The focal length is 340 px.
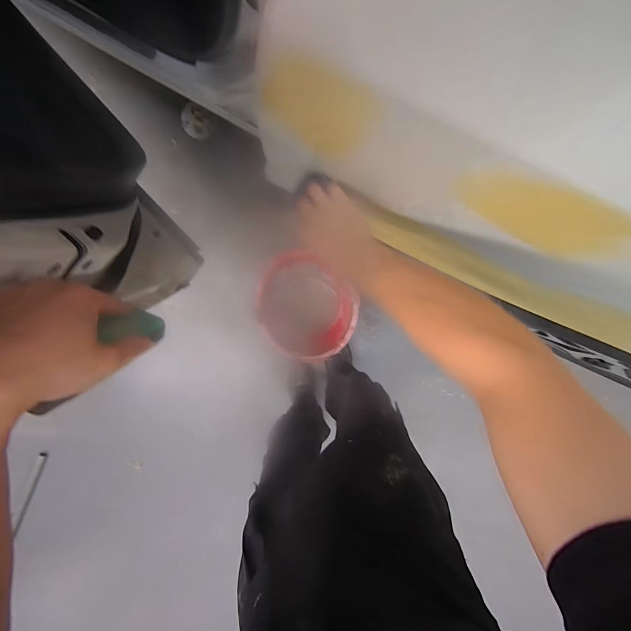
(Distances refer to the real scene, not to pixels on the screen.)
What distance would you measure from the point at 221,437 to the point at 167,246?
156.0 cm

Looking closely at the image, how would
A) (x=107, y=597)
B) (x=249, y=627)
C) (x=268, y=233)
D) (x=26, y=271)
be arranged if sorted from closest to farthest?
(x=26, y=271), (x=249, y=627), (x=268, y=233), (x=107, y=597)

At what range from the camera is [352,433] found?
69.5 centimetres

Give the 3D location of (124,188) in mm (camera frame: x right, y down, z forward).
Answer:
(-294, -195, 504)

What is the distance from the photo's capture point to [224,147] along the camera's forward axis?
46.27 inches

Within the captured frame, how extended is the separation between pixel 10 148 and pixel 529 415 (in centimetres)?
49.2

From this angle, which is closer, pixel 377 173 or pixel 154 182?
pixel 377 173

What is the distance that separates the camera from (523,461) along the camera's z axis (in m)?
0.24

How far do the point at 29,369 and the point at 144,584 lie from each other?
2231mm

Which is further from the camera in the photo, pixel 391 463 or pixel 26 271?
pixel 391 463

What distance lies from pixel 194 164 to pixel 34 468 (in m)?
1.35

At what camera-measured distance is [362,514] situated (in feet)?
1.79

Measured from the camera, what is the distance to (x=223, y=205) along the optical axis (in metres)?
1.30

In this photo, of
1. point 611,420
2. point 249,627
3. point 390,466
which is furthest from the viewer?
point 390,466

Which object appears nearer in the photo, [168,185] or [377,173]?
[377,173]

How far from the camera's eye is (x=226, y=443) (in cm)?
206.8

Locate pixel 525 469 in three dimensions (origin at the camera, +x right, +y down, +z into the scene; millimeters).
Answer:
(142, 104, 237)

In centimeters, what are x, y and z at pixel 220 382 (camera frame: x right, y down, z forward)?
(-57.8, 40.1, 204.2)

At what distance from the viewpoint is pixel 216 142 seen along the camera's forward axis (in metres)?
1.16

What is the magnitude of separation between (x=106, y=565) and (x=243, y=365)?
47.79 inches

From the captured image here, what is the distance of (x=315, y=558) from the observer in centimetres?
51.6

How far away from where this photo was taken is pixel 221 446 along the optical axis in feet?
6.74

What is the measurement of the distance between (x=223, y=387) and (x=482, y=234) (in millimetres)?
1878
